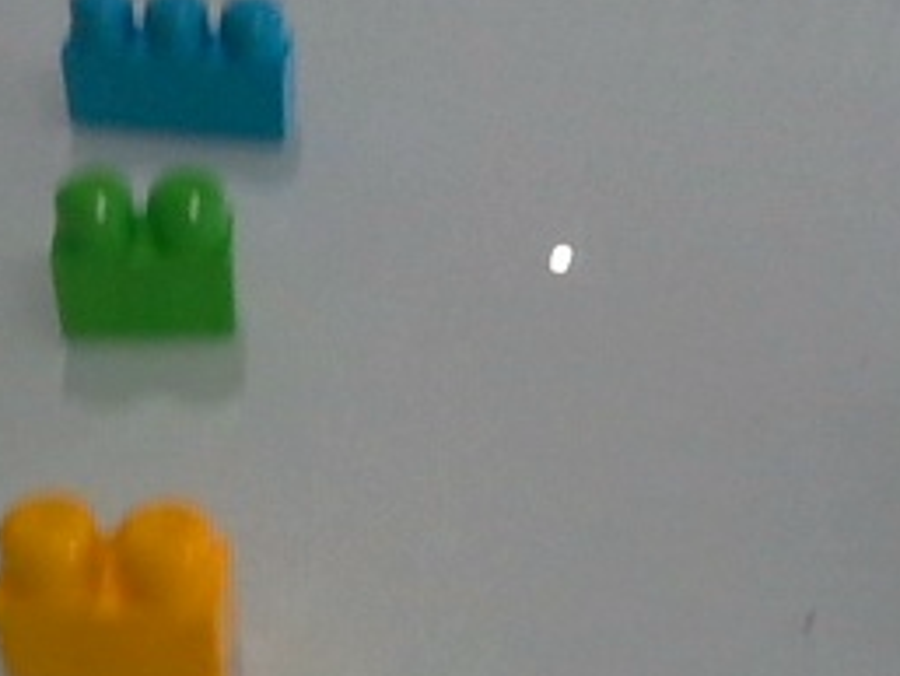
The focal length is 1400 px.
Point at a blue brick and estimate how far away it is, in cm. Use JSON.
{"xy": [194, 75], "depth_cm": 58.7}
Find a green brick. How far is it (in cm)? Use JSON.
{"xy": [138, 274], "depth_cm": 49.1}
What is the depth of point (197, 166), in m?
0.60
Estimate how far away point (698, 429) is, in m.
0.50
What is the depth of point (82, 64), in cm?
58.8
